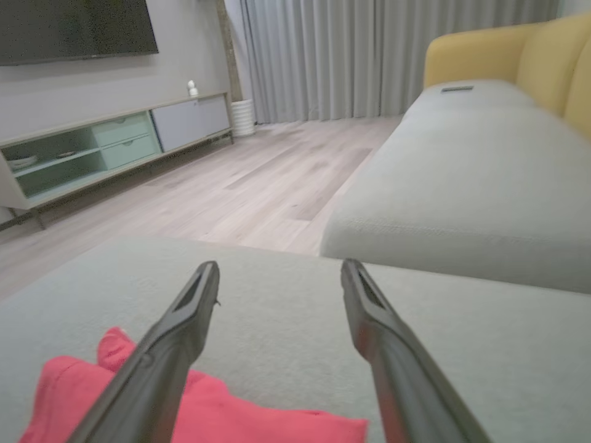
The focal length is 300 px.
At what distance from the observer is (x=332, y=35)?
134.12 inches

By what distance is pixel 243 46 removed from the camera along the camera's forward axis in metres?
3.815

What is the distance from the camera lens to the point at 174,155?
297.6 cm

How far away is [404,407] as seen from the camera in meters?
0.060

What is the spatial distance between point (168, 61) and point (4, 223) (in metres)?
1.924

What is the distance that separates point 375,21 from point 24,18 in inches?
115.37

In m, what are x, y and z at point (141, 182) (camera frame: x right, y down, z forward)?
(-1.183, -0.302, 2.287)

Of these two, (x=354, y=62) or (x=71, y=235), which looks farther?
(x=354, y=62)

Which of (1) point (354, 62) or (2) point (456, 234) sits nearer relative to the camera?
(2) point (456, 234)

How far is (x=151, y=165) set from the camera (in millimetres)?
2632

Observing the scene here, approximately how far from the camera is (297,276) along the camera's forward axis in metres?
0.370

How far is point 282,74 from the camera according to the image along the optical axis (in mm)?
3808

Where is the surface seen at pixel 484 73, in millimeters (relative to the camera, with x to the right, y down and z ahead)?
(1343, -1050, 2287)

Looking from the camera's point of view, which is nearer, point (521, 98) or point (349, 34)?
point (521, 98)

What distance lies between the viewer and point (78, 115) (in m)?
2.099

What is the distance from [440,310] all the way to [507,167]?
1.619 ft

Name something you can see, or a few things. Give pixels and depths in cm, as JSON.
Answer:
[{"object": "garment", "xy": [226, 412], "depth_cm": 16.9}]

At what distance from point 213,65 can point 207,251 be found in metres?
3.436
